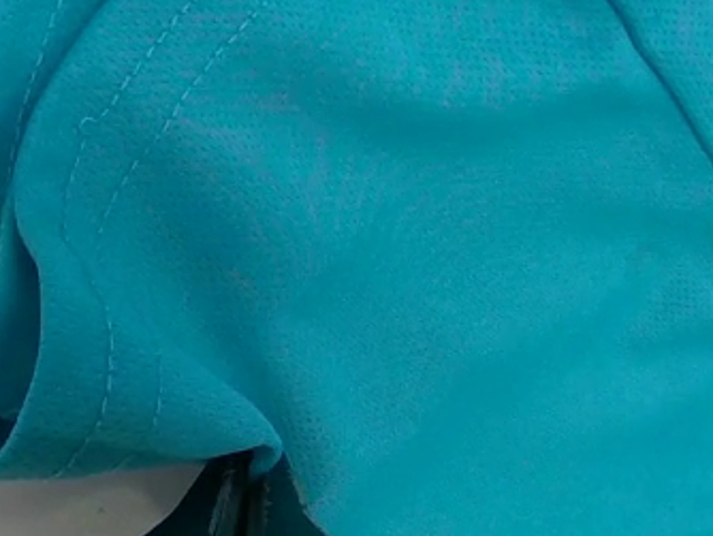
depth reading for point (696, 449) ... 0.21 m
depth reading for point (116, 148) ... 0.13 m
depth reading for point (605, 238) ... 0.19 m
